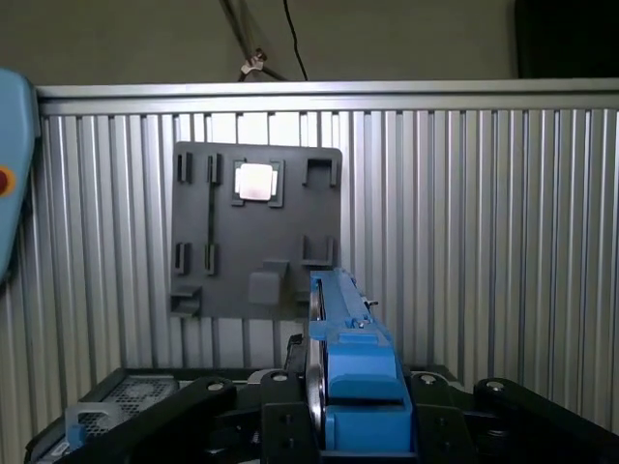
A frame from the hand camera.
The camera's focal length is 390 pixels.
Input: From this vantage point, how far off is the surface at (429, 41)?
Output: About 127.1 centimeters.
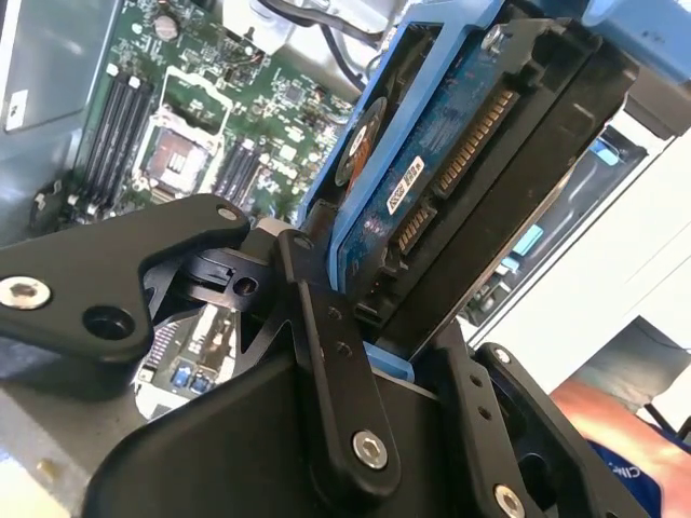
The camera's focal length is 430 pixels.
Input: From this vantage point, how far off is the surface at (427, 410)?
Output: About 9.2 centimeters.
